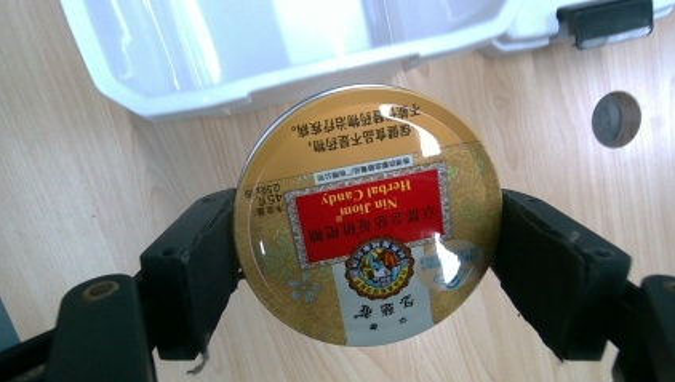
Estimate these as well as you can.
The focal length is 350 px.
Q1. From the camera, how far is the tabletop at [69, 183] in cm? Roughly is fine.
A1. 24 centimetres

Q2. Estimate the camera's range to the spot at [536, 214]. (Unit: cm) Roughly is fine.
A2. 8 centimetres

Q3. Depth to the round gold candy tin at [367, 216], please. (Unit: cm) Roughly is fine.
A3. 8 centimetres

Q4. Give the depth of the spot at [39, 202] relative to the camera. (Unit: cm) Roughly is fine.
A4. 24 centimetres

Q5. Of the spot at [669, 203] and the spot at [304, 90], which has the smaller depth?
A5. the spot at [304, 90]

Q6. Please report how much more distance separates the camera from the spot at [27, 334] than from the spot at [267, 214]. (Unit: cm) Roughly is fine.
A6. 17 centimetres

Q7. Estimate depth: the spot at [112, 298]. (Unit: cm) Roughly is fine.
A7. 6 centimetres

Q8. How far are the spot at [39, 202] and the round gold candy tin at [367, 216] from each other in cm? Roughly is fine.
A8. 27 centimetres

